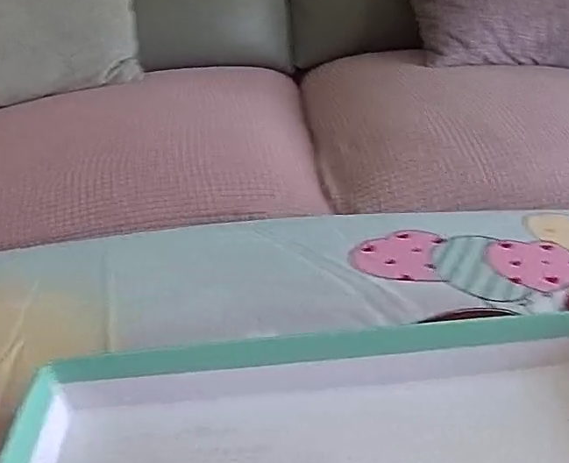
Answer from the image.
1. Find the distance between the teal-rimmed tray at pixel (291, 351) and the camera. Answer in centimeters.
22.2
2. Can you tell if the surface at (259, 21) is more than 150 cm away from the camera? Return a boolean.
false
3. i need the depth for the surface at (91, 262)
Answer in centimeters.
34.3
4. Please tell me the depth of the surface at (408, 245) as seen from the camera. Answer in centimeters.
33.2
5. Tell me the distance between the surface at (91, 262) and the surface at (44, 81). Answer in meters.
0.523
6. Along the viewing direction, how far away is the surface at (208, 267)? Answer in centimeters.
32.5
